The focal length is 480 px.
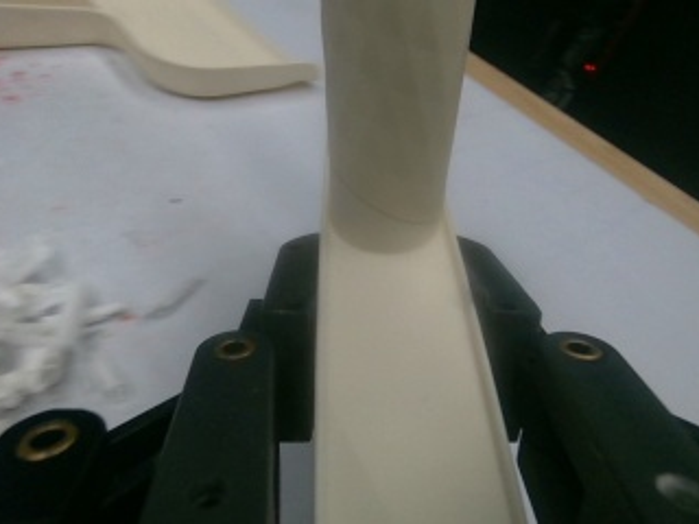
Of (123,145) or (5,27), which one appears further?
(5,27)

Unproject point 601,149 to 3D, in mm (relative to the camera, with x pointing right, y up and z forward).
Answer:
(206, 92, 389)

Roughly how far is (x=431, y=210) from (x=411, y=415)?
4.2 centimetres

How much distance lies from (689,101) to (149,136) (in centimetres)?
160.3

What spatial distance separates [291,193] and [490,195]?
0.377 ft

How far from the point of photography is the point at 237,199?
212 mm

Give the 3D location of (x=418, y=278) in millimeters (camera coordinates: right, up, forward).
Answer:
(13, -3, 90)

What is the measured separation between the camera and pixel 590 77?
1.616 metres

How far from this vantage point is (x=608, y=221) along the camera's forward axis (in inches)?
11.02

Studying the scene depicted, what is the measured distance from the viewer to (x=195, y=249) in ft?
0.609

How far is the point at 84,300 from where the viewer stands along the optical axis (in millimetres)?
157

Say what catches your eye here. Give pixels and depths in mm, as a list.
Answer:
- handle [394, 197]: 91 mm

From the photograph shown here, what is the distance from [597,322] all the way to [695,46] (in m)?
1.534

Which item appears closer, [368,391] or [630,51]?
[368,391]

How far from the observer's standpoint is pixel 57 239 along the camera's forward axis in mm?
172

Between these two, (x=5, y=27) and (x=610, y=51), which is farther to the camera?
(x=610, y=51)

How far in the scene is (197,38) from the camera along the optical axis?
1.014 feet

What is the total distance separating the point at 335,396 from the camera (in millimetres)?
73
